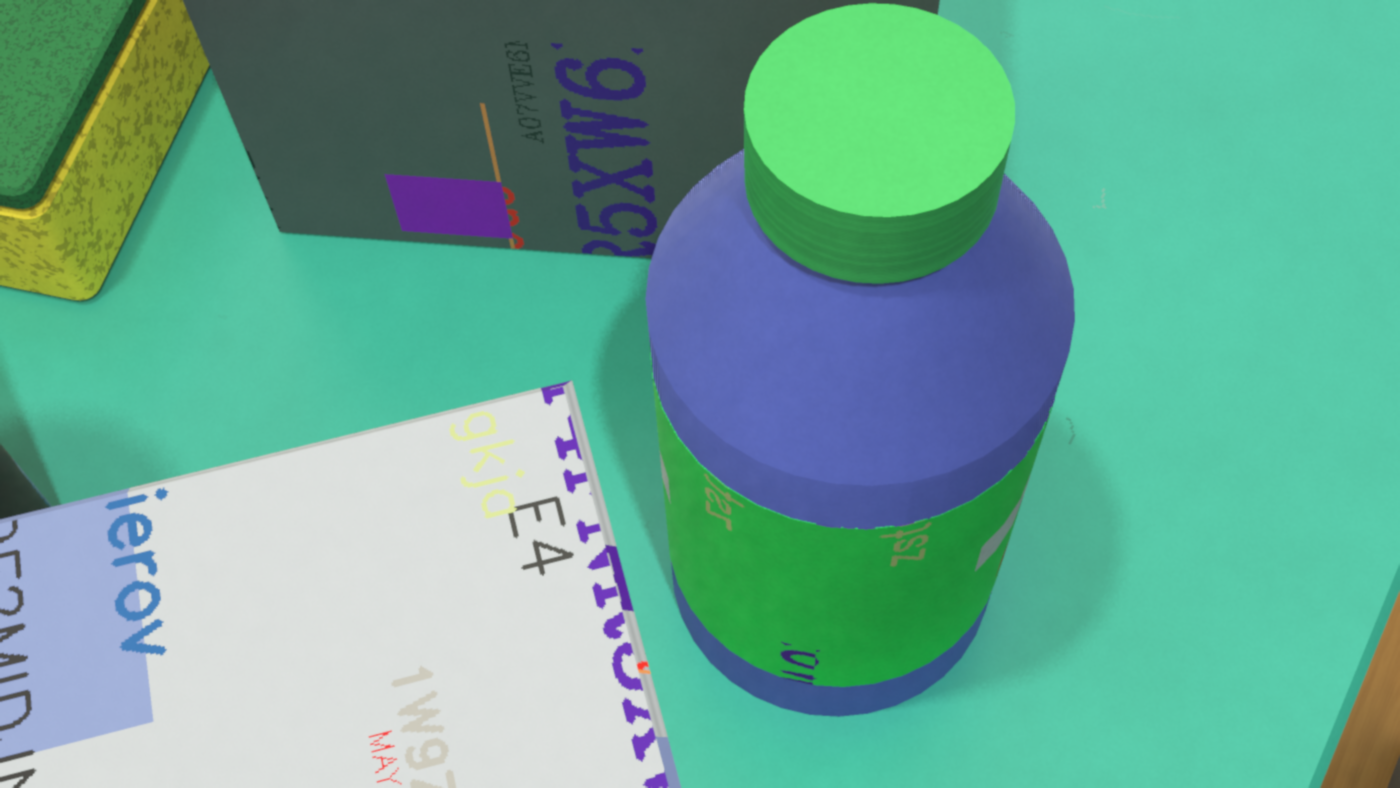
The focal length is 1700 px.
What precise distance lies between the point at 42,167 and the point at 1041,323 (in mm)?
184

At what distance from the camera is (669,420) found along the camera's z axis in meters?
0.227

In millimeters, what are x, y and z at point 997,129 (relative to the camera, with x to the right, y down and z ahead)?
(33, -29, 186)

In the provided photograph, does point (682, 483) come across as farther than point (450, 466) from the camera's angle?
Yes

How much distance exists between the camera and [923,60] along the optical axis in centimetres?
19.1

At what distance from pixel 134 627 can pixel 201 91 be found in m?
0.258

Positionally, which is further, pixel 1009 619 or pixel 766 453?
pixel 1009 619

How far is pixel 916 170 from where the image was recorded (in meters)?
0.184

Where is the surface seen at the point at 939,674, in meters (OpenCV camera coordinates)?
(0.040, 0.047, 0.284)

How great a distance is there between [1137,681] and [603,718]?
193 millimetres

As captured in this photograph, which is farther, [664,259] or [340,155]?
[340,155]

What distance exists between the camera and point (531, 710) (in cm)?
11.3

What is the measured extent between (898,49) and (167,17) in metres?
0.193

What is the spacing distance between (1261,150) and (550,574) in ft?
0.856

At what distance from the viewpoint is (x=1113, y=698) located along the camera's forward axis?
285mm

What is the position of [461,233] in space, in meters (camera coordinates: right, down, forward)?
(-0.046, -0.031, 0.329)

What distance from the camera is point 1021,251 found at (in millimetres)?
207

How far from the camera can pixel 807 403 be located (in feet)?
0.668

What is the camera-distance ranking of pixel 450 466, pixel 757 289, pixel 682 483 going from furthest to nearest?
pixel 682 483
pixel 757 289
pixel 450 466

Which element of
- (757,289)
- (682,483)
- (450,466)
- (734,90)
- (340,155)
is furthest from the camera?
(340,155)

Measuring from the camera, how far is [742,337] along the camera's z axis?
0.205 meters

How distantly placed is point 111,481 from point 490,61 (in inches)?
4.14

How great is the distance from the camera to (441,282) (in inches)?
12.95
